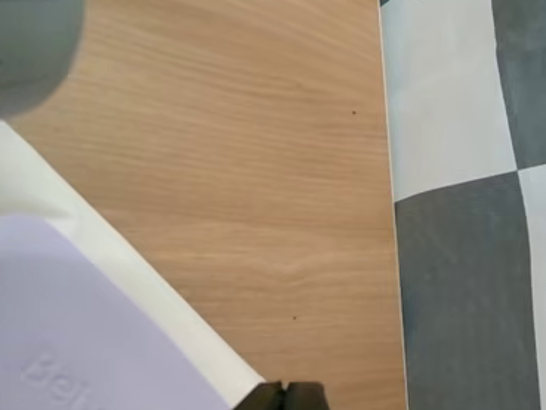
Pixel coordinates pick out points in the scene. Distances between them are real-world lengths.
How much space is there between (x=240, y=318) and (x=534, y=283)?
158 mm

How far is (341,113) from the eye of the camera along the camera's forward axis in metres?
0.362

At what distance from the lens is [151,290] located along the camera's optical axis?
0.184 metres

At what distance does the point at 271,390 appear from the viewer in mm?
109

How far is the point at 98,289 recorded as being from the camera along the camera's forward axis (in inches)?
6.92

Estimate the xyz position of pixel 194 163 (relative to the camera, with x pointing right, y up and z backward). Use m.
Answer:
(-0.038, 0.020, -0.295)

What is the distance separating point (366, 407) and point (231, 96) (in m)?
0.190

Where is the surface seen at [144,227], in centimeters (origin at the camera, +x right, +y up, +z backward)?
(-5.8, -1.1, -27.2)

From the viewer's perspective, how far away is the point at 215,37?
0.319 metres

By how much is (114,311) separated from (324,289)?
6.55 inches

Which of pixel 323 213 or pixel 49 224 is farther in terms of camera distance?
pixel 323 213

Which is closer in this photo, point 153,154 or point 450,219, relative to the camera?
point 153,154

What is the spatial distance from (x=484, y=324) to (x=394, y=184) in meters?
0.110

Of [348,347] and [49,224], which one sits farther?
[348,347]

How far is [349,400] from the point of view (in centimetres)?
31.5

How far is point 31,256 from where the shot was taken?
0.558ft

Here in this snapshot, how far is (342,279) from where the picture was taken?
0.332 meters
